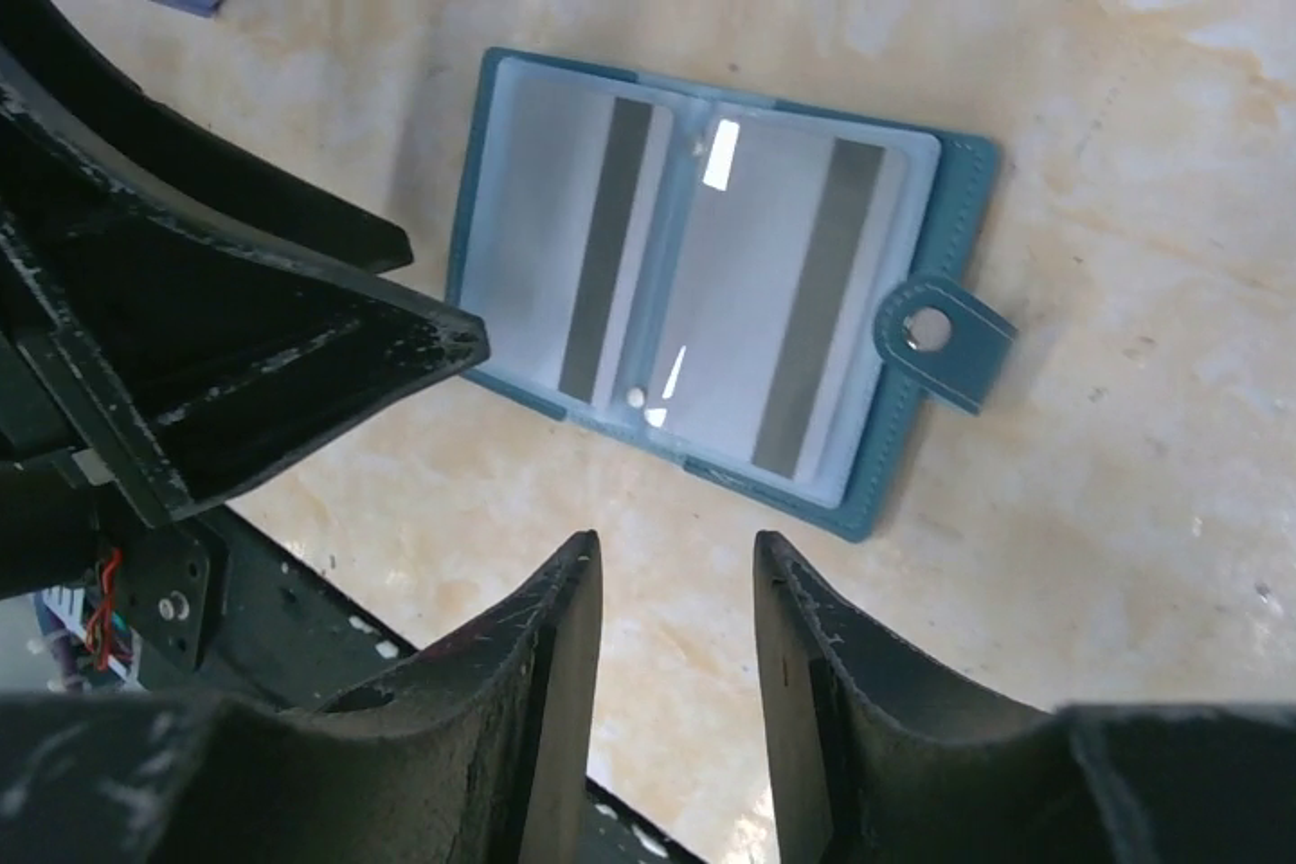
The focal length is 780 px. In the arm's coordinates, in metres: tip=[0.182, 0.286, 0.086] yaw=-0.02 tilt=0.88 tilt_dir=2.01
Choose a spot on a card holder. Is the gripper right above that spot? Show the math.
Card holder: at (701, 261)
Where the gripper would land: (802, 490)
Gap right in the picture ≈ -0.030 m
Gap up in the picture ≈ 0.061 m
Picture right, in the arm's axes = (cos(yaw), sin(yaw)) = (cos(-0.02), sin(-0.02)) = (1.000, -0.020)
Picture up, in the arm's axes = (-sin(yaw), cos(yaw)) = (0.020, 1.000)
Move = gap right × picture right + gap up × picture up = -0.030 × (1.000, -0.020) + 0.061 × (0.020, 1.000) = (-0.029, 0.062) m
Target = tip + move = (0.182, 0.286) + (-0.029, 0.062) = (0.153, 0.348) m
Length of the move = √((-0.029)² + 0.062²) = 0.068 m
Lined up (within 0.02 m)? 0.068 ≥ 0.02, so no
